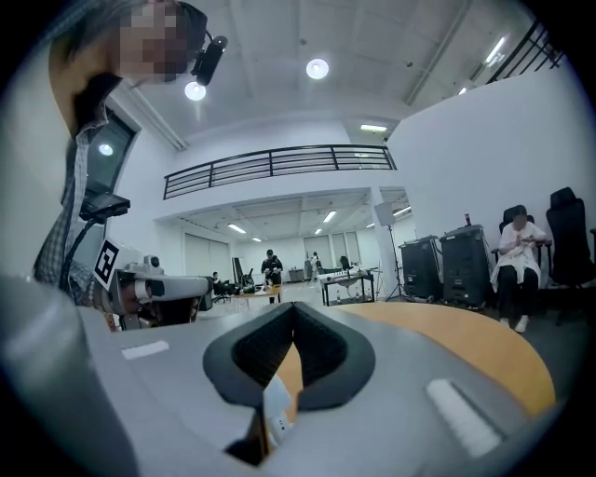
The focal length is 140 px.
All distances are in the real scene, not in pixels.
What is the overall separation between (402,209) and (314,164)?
3.394 metres

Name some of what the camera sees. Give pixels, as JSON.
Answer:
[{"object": "fan", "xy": [277, 410]}]

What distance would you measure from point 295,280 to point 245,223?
2713 millimetres

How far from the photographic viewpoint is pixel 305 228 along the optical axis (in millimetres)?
5163

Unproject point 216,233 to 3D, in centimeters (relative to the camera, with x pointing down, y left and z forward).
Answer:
(-12.0, 283.1, 453.4)

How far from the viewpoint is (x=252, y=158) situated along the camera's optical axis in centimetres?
260.1

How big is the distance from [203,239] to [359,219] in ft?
17.860

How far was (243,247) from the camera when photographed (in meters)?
5.224

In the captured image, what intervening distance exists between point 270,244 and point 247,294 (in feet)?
10.161

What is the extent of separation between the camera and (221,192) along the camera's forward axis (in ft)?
7.799

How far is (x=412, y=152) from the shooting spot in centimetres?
195.7

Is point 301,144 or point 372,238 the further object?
point 372,238

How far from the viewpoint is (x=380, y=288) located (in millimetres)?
2847

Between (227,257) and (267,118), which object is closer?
(267,118)

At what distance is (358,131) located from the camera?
3.330 metres

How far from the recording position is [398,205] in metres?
3.913

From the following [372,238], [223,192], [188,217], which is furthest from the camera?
[372,238]

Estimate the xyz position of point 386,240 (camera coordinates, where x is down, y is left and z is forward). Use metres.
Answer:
(0.071, -1.573, 2.277)
